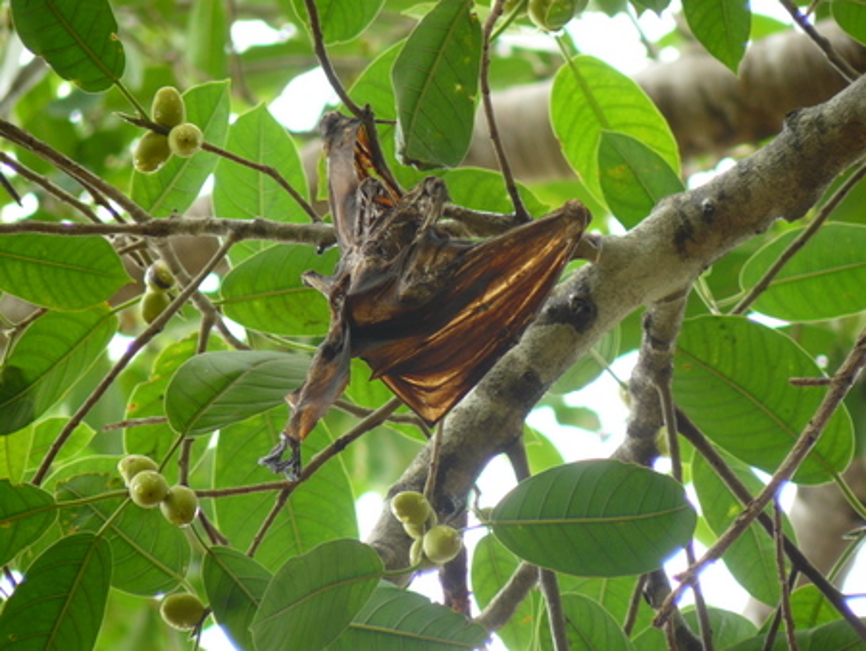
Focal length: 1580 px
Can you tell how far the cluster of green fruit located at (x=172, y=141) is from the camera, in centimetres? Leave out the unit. 88.5
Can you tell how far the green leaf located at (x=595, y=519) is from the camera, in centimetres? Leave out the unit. 85.2
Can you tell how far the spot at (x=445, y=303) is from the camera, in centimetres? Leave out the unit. 76.3
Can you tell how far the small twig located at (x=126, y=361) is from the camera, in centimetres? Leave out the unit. 85.2
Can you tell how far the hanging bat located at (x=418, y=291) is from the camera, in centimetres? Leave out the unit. 75.4
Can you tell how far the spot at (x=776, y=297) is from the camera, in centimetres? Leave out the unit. 108.0
